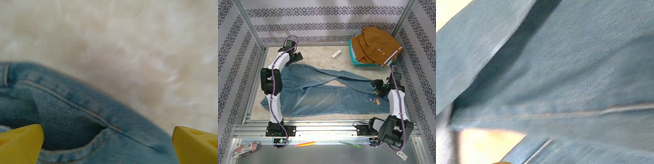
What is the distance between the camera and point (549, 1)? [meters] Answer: 0.225
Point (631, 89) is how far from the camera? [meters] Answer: 0.196
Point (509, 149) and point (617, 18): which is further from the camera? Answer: point (509, 149)
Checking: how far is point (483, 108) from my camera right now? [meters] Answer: 0.327
